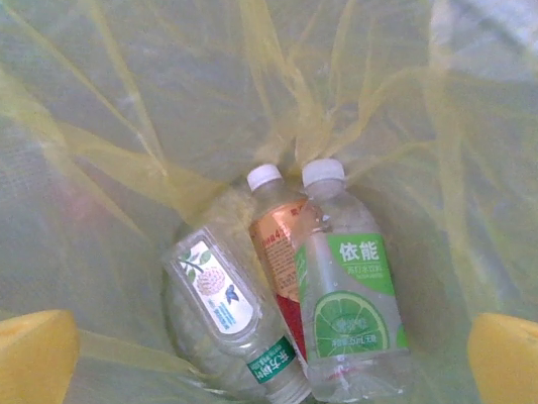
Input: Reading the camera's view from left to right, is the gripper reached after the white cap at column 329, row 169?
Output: no
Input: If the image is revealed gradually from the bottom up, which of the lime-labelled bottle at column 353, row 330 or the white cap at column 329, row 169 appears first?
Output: the lime-labelled bottle
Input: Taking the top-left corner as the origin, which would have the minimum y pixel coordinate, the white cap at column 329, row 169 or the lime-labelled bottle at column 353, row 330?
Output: the white cap
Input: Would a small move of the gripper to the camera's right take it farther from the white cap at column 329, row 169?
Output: no
